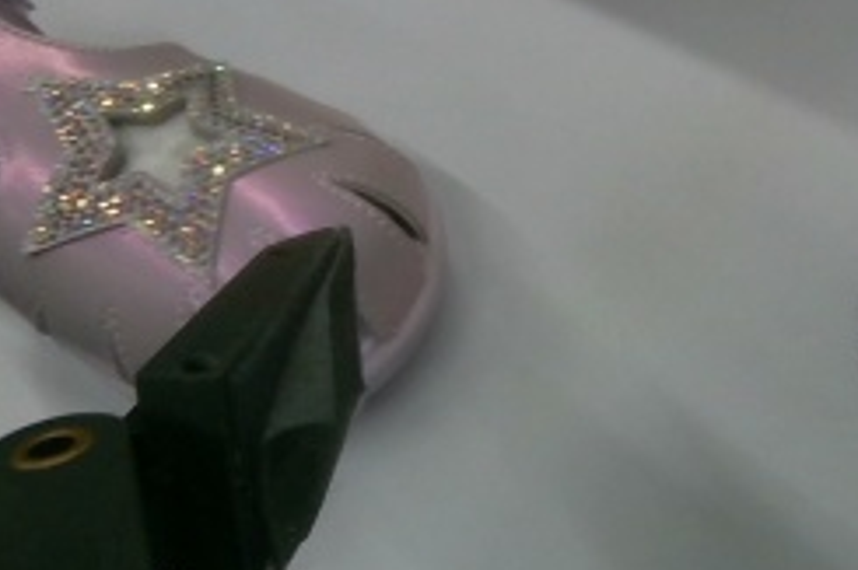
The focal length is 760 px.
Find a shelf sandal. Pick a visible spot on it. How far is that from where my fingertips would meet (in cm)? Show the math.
Where the fingertips would meet: pixel (605, 264), depth ~ 11.2 cm
Shelf sandal: pixel (89, 173), depth ~ 13.0 cm
Ahead = object depth - fingertip depth = 13.0 - 11.2 = 1.8 cm
Right of the fingertips ~ -8.7 cm
Down from the fingertips ~ -1.5 cm
Distance = sqrt(ahead**2 + right**2 + down**2) = sqrt(1.8**2 + (-8.7)**2 + (-1.5)**2) = 9.0 cm
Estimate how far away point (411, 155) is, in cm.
19.1
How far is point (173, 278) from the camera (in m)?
0.13
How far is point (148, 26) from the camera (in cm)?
23.5
